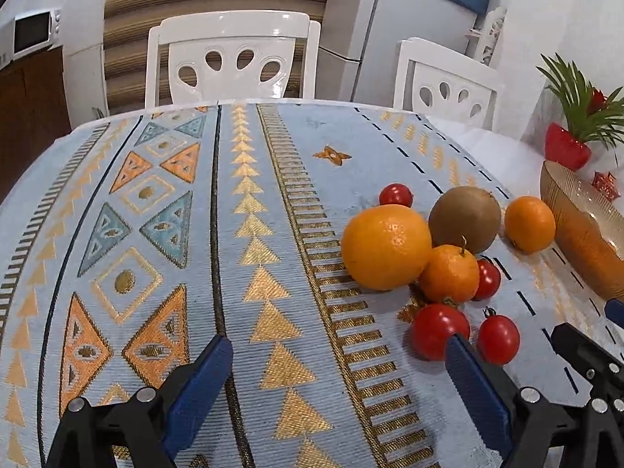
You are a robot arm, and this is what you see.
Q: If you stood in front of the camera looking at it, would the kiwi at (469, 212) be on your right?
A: no
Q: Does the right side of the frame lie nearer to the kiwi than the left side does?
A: yes
